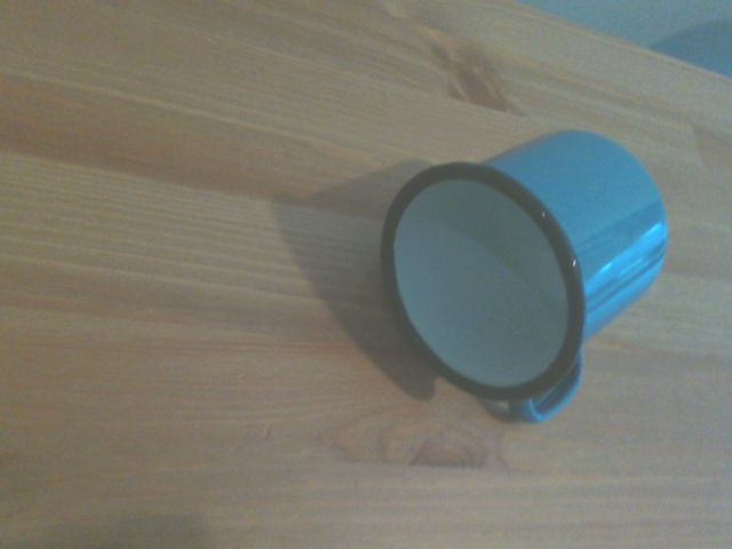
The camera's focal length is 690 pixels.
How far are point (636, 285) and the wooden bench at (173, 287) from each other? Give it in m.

roughly 0.167 metres

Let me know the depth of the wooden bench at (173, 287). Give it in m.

roughly 0.244 metres

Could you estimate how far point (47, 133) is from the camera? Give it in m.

roughly 0.247 metres

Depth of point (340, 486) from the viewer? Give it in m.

roughly 0.241 metres

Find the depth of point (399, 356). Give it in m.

roughly 0.274 metres

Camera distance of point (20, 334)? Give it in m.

roughly 0.216 metres

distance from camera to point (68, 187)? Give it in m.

roughly 0.242 metres

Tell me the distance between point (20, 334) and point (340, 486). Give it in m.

roughly 0.115 metres

